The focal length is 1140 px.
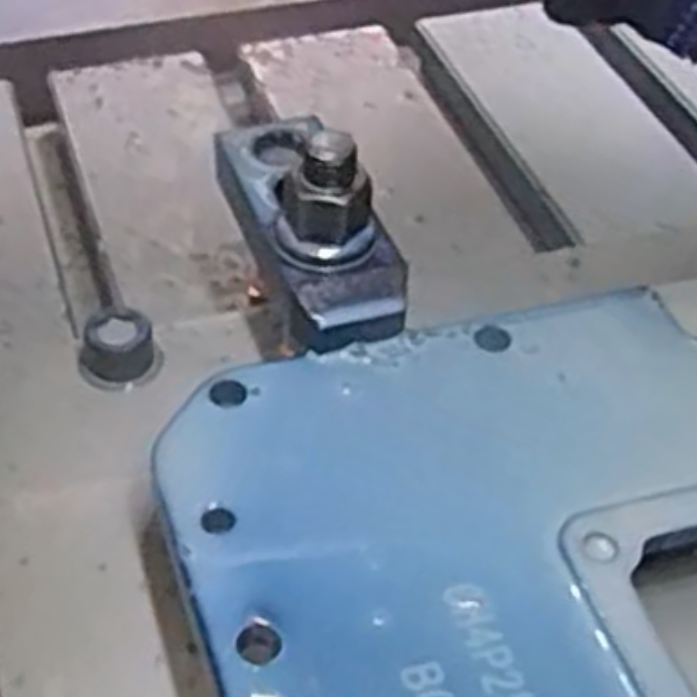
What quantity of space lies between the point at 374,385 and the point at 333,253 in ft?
0.139

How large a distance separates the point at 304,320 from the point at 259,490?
6.0 cm

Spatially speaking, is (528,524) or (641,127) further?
(641,127)

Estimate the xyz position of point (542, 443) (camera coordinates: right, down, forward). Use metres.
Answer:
(0.055, 0.028, 0.333)

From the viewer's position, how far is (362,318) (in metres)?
0.348

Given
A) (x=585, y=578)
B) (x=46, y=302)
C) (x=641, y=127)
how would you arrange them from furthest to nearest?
1. (x=641, y=127)
2. (x=46, y=302)
3. (x=585, y=578)

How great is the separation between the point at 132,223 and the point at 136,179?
3.4cm

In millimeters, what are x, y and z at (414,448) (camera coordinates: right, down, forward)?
(19, 29, 328)

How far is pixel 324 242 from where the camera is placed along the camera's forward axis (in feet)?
1.154

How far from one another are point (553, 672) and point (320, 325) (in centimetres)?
12.4

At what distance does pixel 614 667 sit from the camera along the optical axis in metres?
0.280

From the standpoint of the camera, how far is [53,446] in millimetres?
367

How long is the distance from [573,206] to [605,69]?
113 millimetres

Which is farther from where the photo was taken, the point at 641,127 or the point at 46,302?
the point at 641,127

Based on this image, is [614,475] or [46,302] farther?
[46,302]

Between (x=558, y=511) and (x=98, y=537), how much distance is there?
0.137 metres

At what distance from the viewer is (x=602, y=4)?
302 millimetres

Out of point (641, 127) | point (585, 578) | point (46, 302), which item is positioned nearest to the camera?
point (585, 578)

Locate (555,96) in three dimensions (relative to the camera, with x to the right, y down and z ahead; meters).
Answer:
(0.102, -0.125, 0.597)

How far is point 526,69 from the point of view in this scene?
0.612 m

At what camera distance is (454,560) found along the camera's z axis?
300 millimetres

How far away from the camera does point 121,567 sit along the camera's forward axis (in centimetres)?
33.4

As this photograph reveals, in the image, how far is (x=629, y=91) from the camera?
59.7 centimetres
